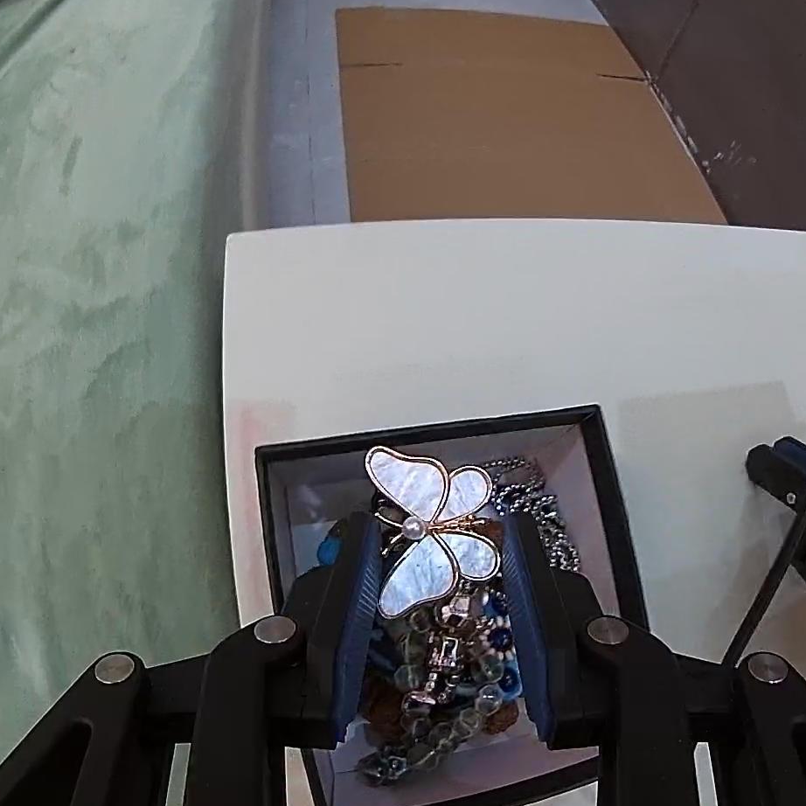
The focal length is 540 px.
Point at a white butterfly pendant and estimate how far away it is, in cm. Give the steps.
Pixel: (441, 501)
Edge pixels: (427, 458), (440, 599)
Span in pixels = sqrt((440 - 427)^2 + (599 - 458)^2) = 142 px
Real span ≈ 3.3 cm
Distance = focal length * real span / span in pixels = 540 * 3.3 / 142 = 12.5 cm
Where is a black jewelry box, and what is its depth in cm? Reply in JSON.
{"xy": [314, 485], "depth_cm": 16.8}
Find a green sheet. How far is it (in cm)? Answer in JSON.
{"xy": [38, 521], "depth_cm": 16.9}
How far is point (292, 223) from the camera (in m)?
0.749
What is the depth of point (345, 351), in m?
0.215
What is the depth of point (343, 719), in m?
0.068
